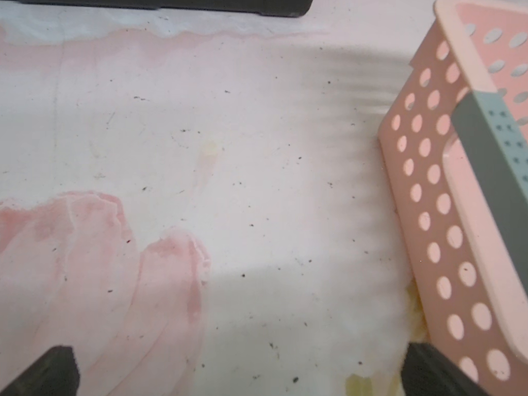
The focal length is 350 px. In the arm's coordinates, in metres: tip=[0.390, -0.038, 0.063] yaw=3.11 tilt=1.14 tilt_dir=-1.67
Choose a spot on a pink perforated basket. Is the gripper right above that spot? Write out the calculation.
Pink perforated basket: pixel (428, 209)
Going straight down, the gripper lands at: (223, 393)
Offset right in the picture: about 0.092 m
Offset up in the picture: about 0.067 m
Picture right, in the arm's axes = (cos(yaw), sin(yaw)) = (cos(3.11), sin(3.11)) = (-1.000, 0.032)
Picture up, in the arm's axes = (-sin(yaw), cos(yaw)) = (-0.032, -1.000)
Move = offset right * picture right + offset up * picture up = 0.092 * (-1.000, 0.032) + 0.067 * (-0.032, -1.000) = (-0.094, -0.064) m
New position = tip + move = (0.390, -0.038) + (-0.094, -0.064) = (0.296, -0.102) m
Length of the move = sqrt((-0.094)^2 + (-0.064)^2) = 0.114 m
Lined up (within 0.02 m)? 0.114 >= 0.02, so no
